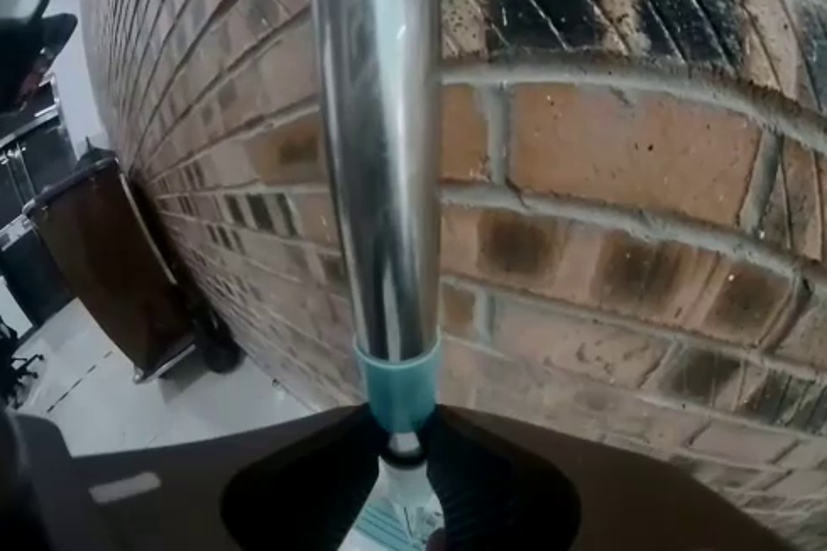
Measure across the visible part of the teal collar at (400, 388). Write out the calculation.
Real span ≈ 2.5 cm
Opposite edges: (366, 389), (436, 388)
Span in pixels = √((436 - 366)² + (389 - 388)²) = 70 px
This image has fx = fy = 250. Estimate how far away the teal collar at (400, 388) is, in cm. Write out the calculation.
Depth = focal length × real span / span in pixels = 250 × 2.5 / 70 = 8.9 cm
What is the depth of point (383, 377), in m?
0.082
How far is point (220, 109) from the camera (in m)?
0.207
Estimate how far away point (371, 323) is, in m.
0.077
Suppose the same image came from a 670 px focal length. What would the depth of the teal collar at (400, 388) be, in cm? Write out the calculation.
Depth = focal length × real span / span in pixels = 670 × 2.5 / 70 = 23.9 cm
